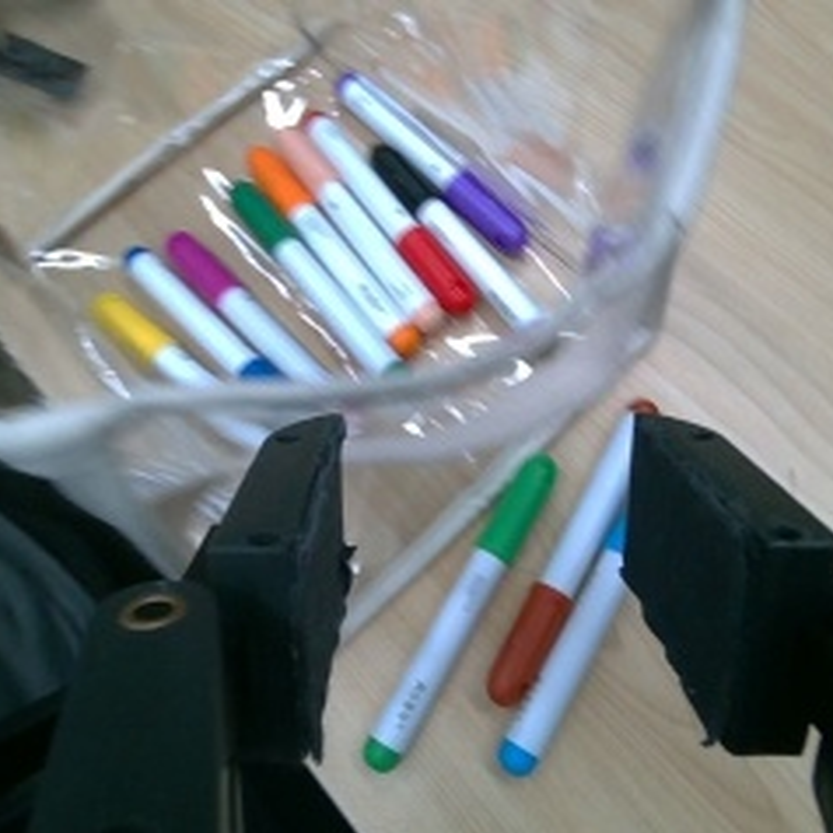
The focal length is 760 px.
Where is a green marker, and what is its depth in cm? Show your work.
Location: (400, 722)
Edges: (374, 769), (548, 457)
Size in pixels = sqrt((548 - 374)^2 + (769 - 457)^2) = 357 px
Physical size ≈ 13.4 cm
Depth = focal length * physical size / size in pixels = 760 * 13.4 / 357 = 28.5 cm
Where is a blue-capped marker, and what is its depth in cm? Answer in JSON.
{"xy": [530, 736], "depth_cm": 27.1}
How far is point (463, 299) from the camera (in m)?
0.332
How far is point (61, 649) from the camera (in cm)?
33.7
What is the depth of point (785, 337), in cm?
33.4
